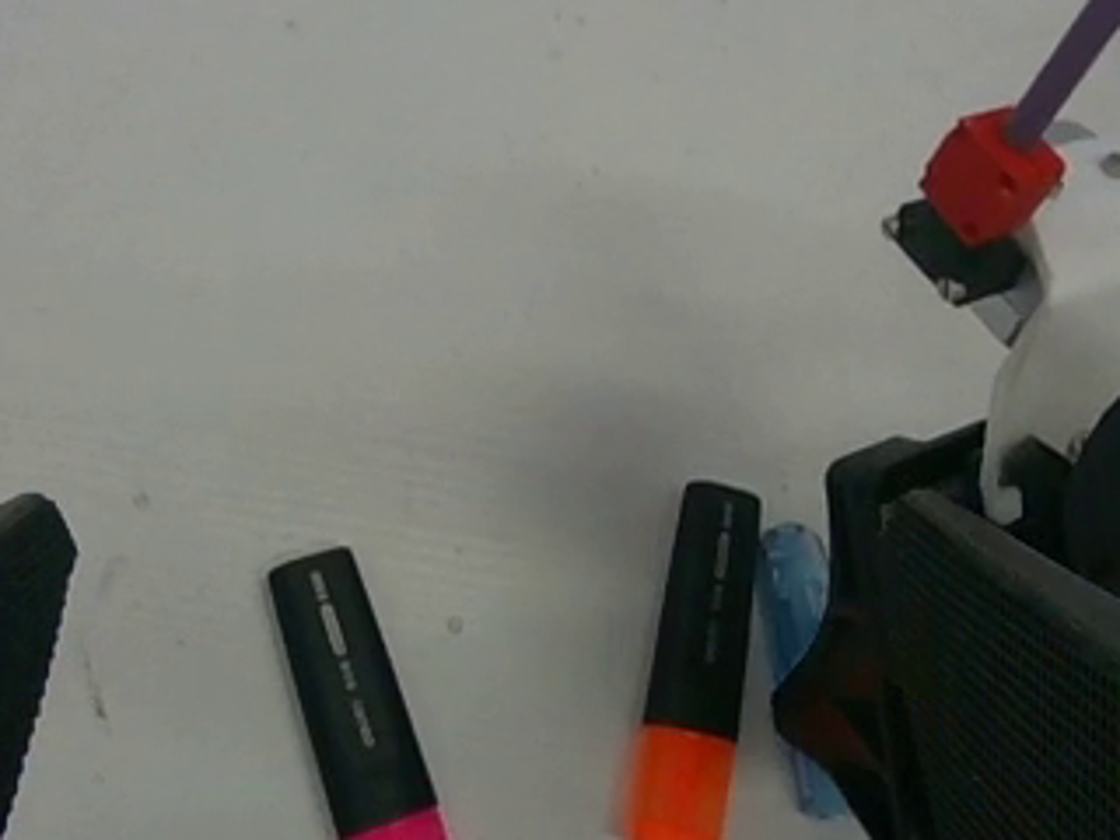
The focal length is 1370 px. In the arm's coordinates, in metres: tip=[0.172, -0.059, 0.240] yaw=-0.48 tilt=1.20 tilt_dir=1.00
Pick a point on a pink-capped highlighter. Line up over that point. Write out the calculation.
Pink-capped highlighter: at (376, 775)
Going straight down, the gripper lands at: (293, 758)
Gap right in the image ≈ 0.021 m
Gap up in the image ≈ -0.005 m
Image right, in the arm's axes = (cos(yaw), sin(yaw)) = (cos(-0.48), sin(-0.48)) = (0.887, -0.462)
Image up, in the arm's axes = (-sin(yaw), cos(yaw)) = (0.462, 0.887)
Move = gap right × image right + gap up × image up = 0.021 × (0.887, -0.462) + (-0.005) × (0.462, 0.887) = (0.016, -0.014) m
New position = tip + move = (0.172, -0.059) + (0.016, -0.014) = (0.188, -0.073) m
Length of the move = √(0.016² + (-0.014)²) = 0.021 m
Lined up already (within 0.02 m)? 0.021 ≥ 0.02, so no
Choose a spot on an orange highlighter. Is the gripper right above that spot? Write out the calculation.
Orange highlighter: at (694, 705)
Going straight down, the gripper lands at: (293, 758)
Gap right in the image ≈ 0.108 m
Gap up in the image ≈ 0.014 m
Image right, in the arm's axes = (cos(yaw), sin(yaw)) = (cos(-0.48), sin(-0.48)) = (0.887, -0.462)
Image up, in the arm's axes = (-sin(yaw), cos(yaw)) = (0.462, 0.887)
Move = gap right × image right + gap up × image up = 0.108 × (0.887, -0.462) + 0.014 × (0.462, 0.887) = (0.102, -0.037) m
New position = tip + move = (0.172, -0.059) + (0.102, -0.037) = (0.274, -0.096) m
Length of the move = √(0.102² + (-0.037)²) = 0.109 m
Lined up (within 0.02 m)? 0.109 ≥ 0.02, so no
